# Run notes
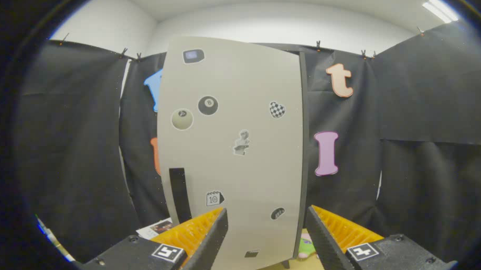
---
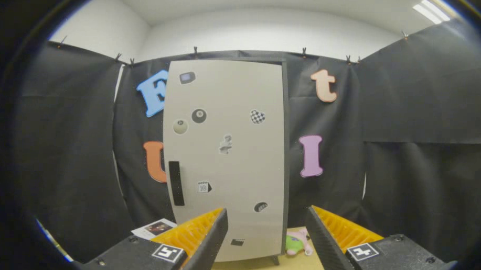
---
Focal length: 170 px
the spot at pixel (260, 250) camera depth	0.52 m.
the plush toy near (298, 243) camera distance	0.68 m.
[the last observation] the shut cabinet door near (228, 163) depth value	0.53 m.
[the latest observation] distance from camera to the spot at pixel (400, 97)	0.71 m.
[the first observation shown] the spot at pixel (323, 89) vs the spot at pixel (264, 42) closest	The spot at pixel (323, 89).
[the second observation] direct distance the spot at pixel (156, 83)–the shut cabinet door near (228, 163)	1.05 m.
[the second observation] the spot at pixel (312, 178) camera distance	1.07 m.
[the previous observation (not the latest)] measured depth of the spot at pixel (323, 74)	1.03 m.
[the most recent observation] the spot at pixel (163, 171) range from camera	1.07 m.
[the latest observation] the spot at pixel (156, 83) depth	1.16 m.
